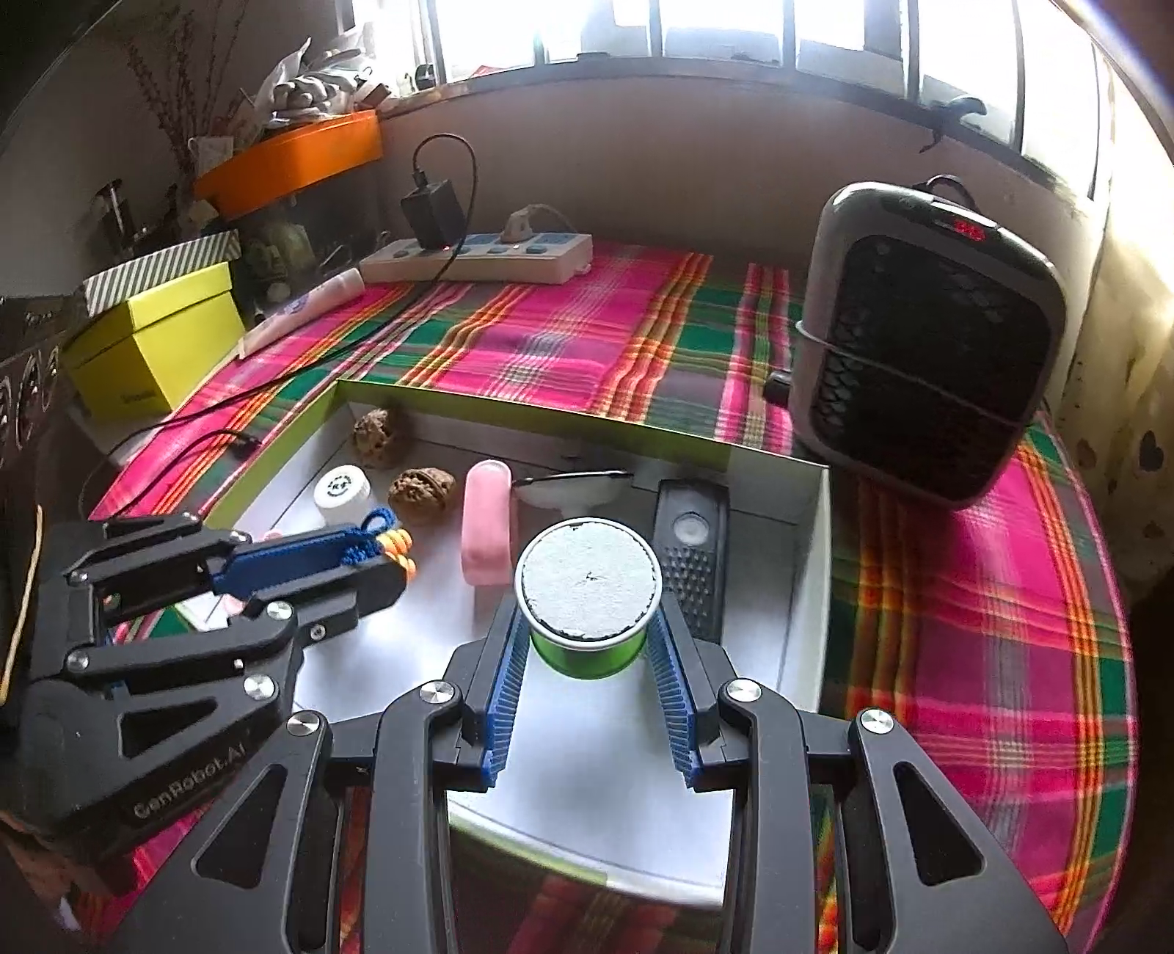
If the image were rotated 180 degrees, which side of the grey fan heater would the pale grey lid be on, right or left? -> Right
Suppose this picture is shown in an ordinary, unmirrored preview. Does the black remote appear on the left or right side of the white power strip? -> Right
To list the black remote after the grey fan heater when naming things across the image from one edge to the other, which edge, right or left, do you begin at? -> Right
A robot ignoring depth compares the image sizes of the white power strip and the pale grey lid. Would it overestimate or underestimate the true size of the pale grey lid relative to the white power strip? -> Overestimate
